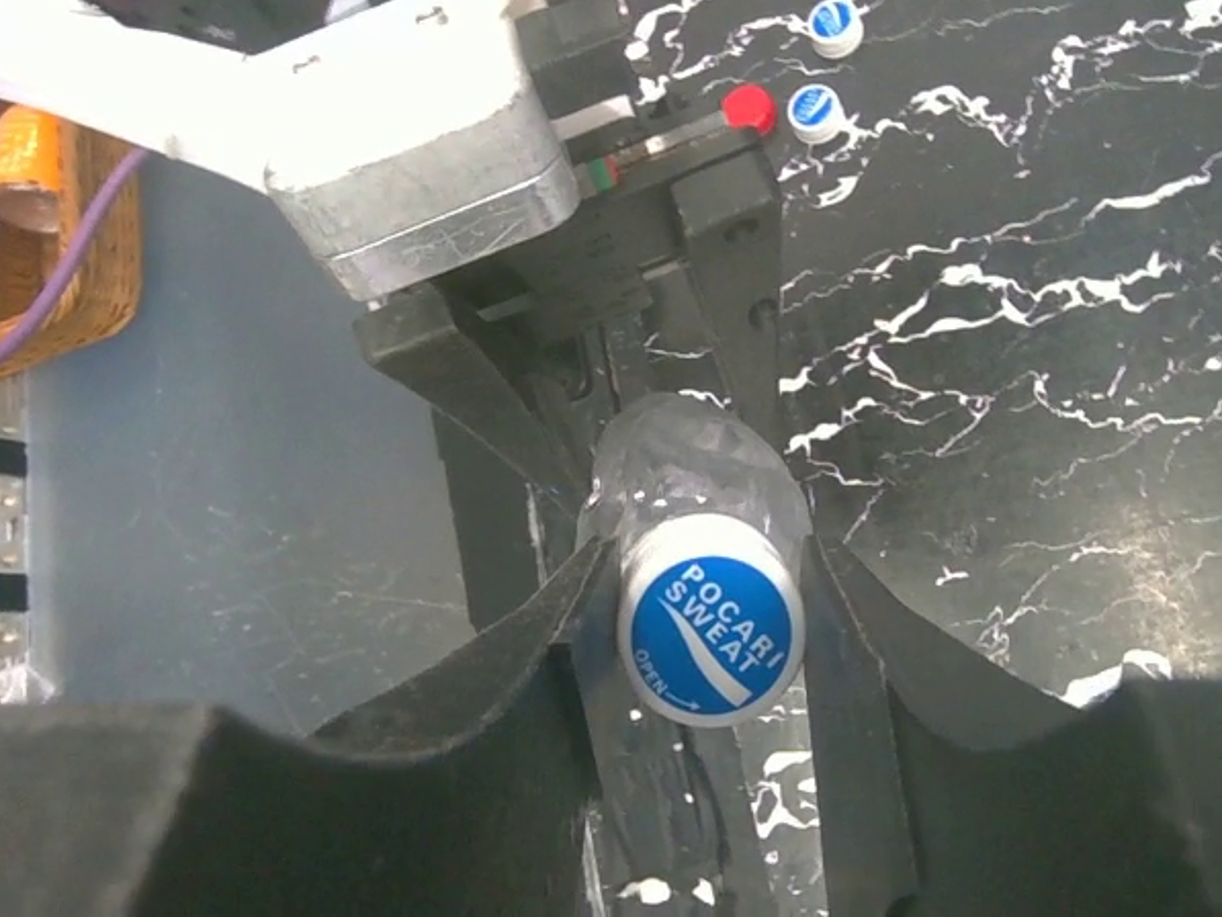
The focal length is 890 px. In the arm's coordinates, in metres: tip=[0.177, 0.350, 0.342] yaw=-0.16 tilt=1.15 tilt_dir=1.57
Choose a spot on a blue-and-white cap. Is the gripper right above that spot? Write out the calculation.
Blue-and-white cap: at (711, 617)
Spot straight below the gripper: (714, 548)
Offset right in the picture: about 0.005 m
Offset up in the picture: about -0.012 m
Picture right, in the arm's axes = (cos(yaw), sin(yaw)) = (cos(-0.16), sin(-0.16)) = (0.987, -0.159)
Picture up, in the arm's axes = (-sin(yaw), cos(yaw)) = (0.159, 0.987)
Move = offset right * picture right + offset up * picture up = 0.005 * (0.987, -0.159) + (-0.012) * (0.159, 0.987) = (0.003, -0.013) m
Goal = tip + move = (0.177, 0.350) + (0.003, -0.013) = (0.180, 0.337) m
Length of the move = sqrt(0.003^2 + (-0.013)^2) = 0.013 m
Lined up (within 0.02 m)? 0.013 < 0.02, so yes
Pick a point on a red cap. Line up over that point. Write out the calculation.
Red cap: at (748, 105)
Spot straight below the gripper: (714, 548)
Offset right in the picture: about -0.085 m (measured parallel to the ground, though from here the point appears right of the landing spot)
Offset up in the picture: about 0.301 m
Picture right, in the arm's axes = (cos(yaw), sin(yaw)) = (cos(-0.16), sin(-0.16)) = (0.987, -0.159)
Picture up, in the arm's axes = (-sin(yaw), cos(yaw)) = (0.159, 0.987)
Move = offset right * picture right + offset up * picture up = -0.085 * (0.987, -0.159) + 0.301 * (0.159, 0.987) = (-0.036, 0.311) m
Goal = tip + move = (0.177, 0.350) + (-0.036, 0.311) = (0.141, 0.661) m
Length of the move = sqrt((-0.036)^2 + 0.311^2) = 0.313 m
Lined up before moving (within 0.02 m)? 0.313 >= 0.02, so no
